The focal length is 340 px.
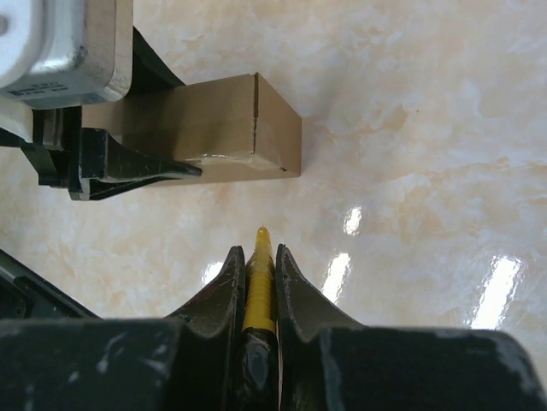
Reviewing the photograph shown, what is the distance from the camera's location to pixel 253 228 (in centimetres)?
29.7

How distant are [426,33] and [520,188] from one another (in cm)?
13.3

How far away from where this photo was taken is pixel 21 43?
0.09 m

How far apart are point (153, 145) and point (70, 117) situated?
0.07 meters

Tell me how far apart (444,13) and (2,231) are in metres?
0.55

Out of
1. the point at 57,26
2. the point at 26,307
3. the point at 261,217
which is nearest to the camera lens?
the point at 57,26

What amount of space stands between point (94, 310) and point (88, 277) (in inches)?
1.43

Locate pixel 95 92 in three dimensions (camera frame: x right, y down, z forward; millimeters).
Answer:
(-55, -36, 102)

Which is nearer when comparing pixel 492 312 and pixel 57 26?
pixel 57 26

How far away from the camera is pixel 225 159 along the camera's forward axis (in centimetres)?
21.0

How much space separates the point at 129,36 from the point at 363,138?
7.73 inches

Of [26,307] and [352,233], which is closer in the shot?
[352,233]

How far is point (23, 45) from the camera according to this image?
0.282ft

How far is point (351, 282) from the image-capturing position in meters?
0.26

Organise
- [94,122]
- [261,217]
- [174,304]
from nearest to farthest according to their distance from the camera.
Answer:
[94,122] → [261,217] → [174,304]

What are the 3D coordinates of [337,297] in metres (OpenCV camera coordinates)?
(0.051, 0.071, 0.266)

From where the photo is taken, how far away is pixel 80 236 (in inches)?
14.90

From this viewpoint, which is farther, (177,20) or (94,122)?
(177,20)

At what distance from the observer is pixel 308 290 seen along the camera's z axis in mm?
97

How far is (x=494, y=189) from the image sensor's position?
0.752ft

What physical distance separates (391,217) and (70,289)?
357 mm

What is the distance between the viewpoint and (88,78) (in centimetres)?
9.4

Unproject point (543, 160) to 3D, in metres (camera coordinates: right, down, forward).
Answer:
(0.179, -0.032, 0.220)
